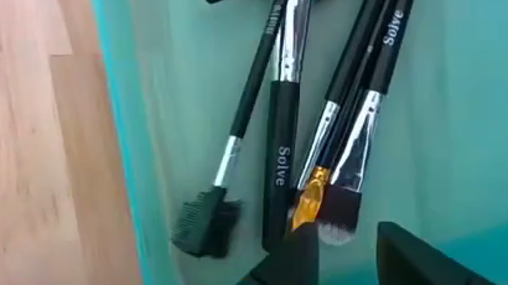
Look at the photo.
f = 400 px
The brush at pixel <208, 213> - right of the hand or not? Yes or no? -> No
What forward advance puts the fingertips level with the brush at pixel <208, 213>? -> 0.047 m
